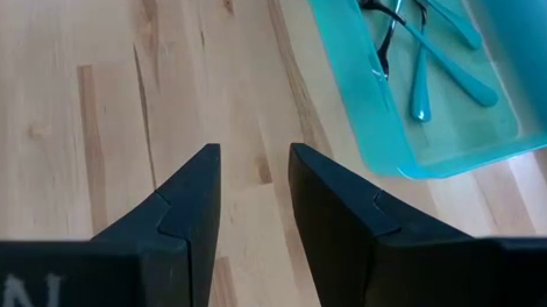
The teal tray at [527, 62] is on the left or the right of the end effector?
That's right.

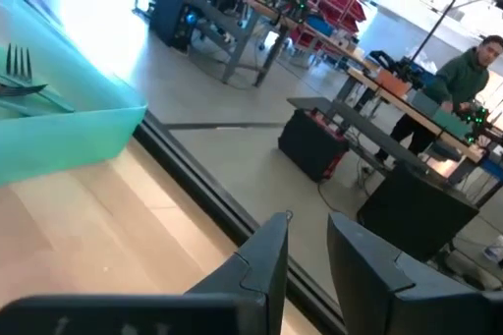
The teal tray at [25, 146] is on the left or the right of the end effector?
That's left.

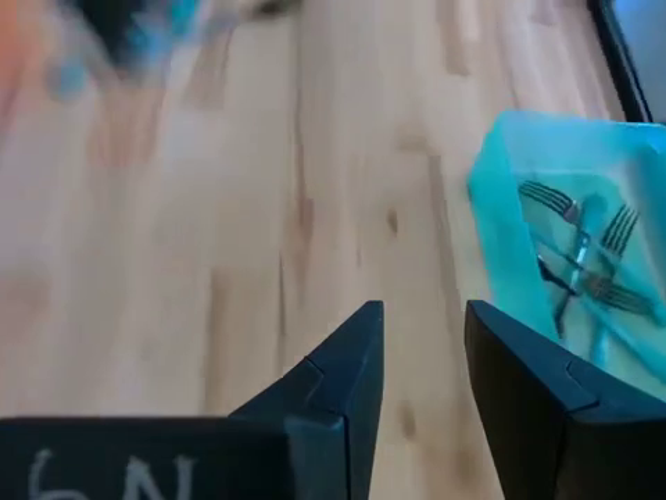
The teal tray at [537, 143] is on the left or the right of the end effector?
That's right.

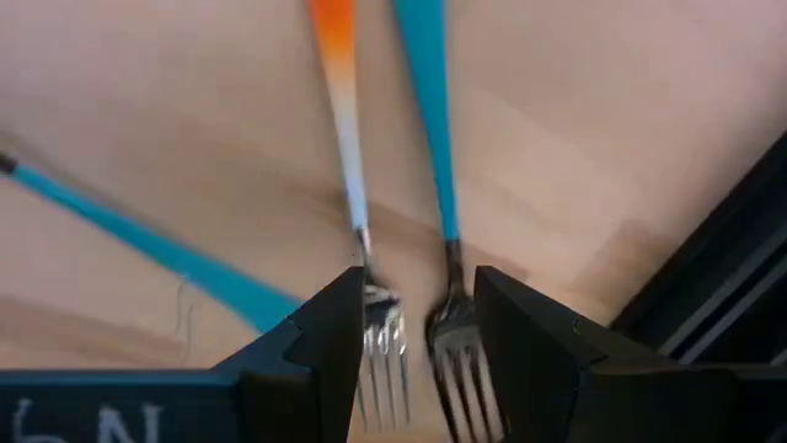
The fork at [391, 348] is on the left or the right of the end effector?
That's left.

